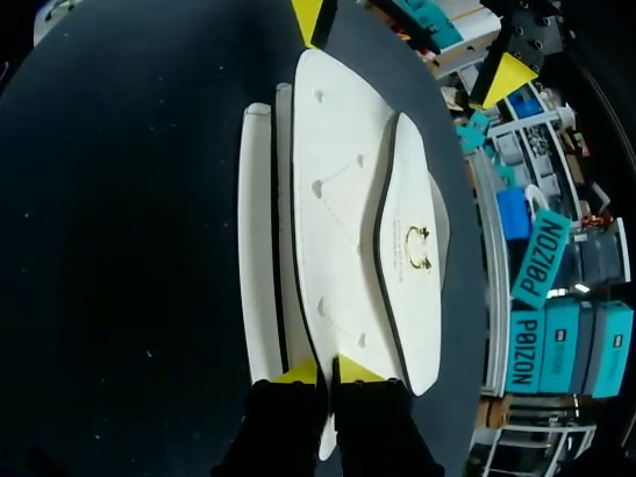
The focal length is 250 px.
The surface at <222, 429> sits 10 centimetres from the camera.
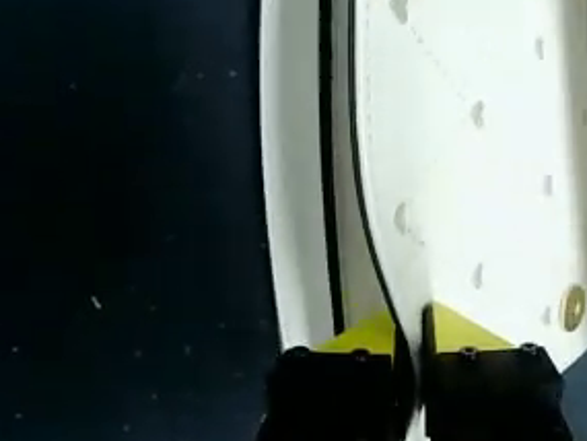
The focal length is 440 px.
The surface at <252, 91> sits 13 centimetres from the camera.
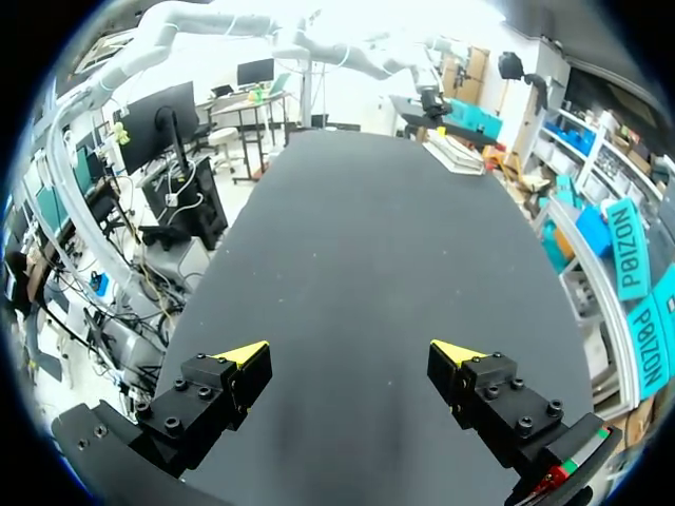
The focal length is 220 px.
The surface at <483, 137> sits 111 centimetres from the camera.
